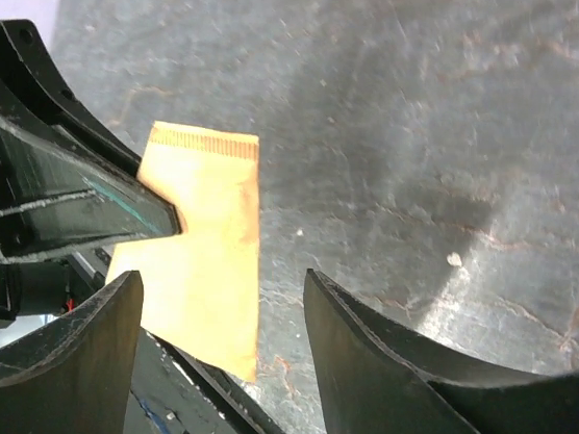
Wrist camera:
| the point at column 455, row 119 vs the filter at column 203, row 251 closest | The filter at column 203, row 251 |
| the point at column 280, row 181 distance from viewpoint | 311 millimetres |
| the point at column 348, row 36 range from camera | 284 millimetres |
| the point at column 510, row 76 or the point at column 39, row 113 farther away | The point at column 510, row 76 |
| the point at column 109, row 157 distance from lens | 191 millimetres |
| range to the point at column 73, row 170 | 176 millimetres |
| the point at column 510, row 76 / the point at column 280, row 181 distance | 145 millimetres |
